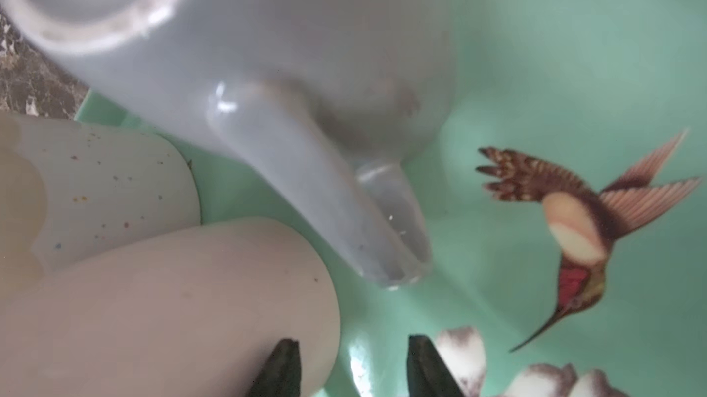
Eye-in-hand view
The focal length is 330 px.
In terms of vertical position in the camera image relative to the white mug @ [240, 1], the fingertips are further down.
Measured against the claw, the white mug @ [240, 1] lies left.
